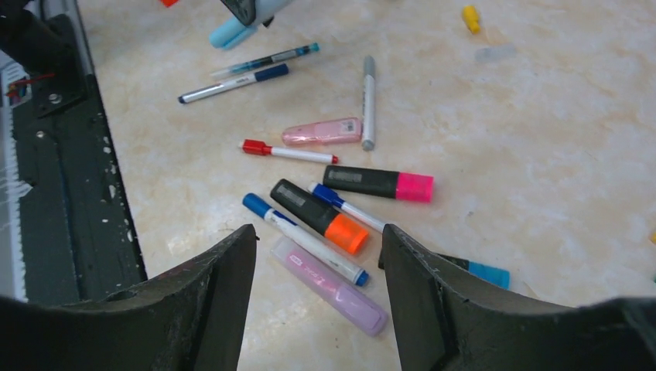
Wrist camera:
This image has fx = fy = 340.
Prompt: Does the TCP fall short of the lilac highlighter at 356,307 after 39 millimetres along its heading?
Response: nope

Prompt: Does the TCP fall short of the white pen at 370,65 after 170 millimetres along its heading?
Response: yep

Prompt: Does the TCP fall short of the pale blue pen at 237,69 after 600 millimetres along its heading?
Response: nope

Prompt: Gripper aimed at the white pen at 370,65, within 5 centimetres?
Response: nope

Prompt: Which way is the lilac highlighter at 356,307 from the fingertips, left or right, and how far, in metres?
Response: Measured left/right from the fingertips, the lilac highlighter at 356,307 sits 0.027 metres right.

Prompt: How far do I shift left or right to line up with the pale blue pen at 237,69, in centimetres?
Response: Seen from the wrist camera, the pale blue pen at 237,69 is offset from the fingertips by 10.9 centimetres left.

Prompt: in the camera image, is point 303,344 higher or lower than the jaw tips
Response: In the camera image, point 303,344 appears lower than the jaw tips.

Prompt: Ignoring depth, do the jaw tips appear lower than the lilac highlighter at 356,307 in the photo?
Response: Nope.

